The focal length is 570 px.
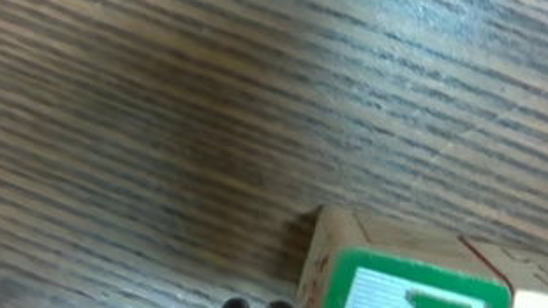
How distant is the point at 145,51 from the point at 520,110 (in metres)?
0.080

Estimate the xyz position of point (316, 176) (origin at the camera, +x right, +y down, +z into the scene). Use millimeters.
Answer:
(9, 5, 122)

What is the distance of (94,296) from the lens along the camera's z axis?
126mm

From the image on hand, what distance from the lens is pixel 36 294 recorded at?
12.6 centimetres

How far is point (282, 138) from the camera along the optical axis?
121 millimetres

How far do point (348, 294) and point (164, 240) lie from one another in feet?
0.156

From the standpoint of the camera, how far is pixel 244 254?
12.5 cm

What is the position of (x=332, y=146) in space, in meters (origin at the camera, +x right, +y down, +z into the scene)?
(0.012, -0.002, 0.122)

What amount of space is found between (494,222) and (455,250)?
19 millimetres

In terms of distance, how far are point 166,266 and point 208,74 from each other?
0.140 ft

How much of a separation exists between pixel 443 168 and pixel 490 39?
0.028 meters

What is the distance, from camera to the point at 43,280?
0.412ft

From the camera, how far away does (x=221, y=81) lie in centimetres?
12.0

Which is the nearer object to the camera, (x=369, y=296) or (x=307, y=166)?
(x=369, y=296)

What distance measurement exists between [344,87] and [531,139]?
0.041 meters

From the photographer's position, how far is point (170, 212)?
12.4 centimetres

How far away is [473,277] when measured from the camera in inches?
3.69

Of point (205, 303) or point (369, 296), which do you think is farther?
point (205, 303)

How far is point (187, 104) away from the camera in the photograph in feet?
0.394

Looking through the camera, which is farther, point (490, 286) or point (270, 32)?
point (270, 32)

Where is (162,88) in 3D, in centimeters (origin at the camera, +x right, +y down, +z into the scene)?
(-2.4, -1.4, 12.0)
